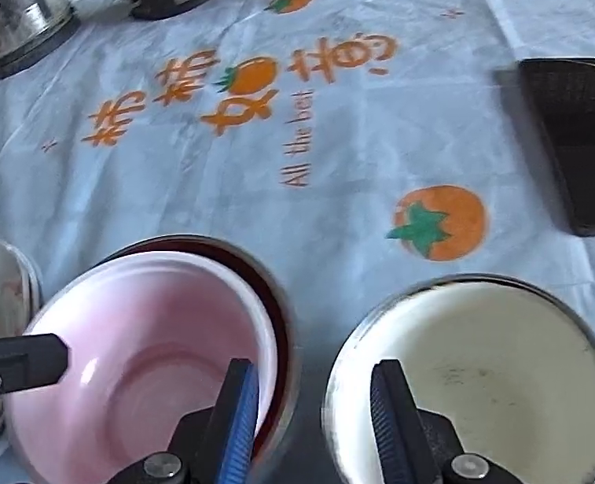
camera-to-pink bowl at pixel <147, 375> distance (centimetres): 21.8
the red bowl at pixel <275, 304> z-depth (centimetres): 18.3
depth to the white enamel bowl at pixel <484, 393> (centimetres): 19.8
pixel <226, 200> depth value (centimetres): 31.1
estimated 3D distance, pixel <449, 230> to the red bowl at pixel <275, 304> (centimetres): 12.1
pixel <563, 308> camera distance (centimetres): 16.4
pixel <329, 28> camera distance (centimetres): 41.9
